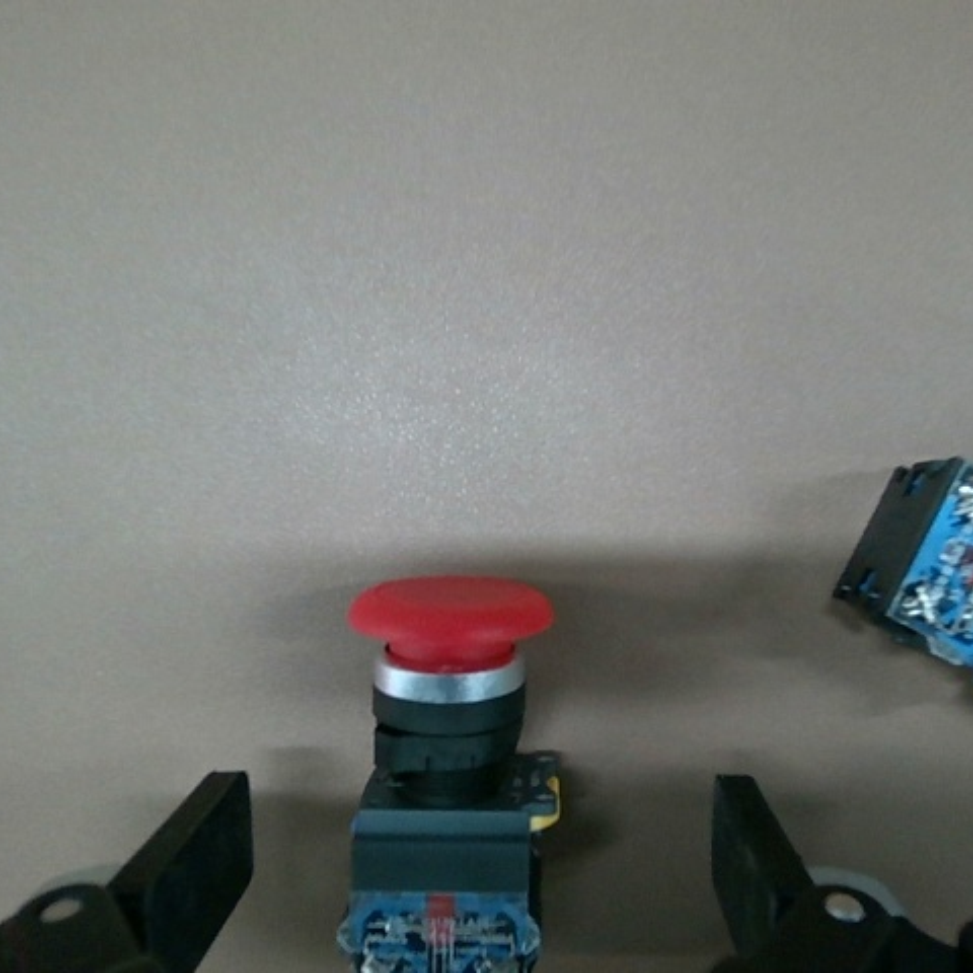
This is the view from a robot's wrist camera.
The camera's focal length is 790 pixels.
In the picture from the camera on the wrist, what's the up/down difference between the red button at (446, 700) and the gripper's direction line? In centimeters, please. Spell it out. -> three centimetres up
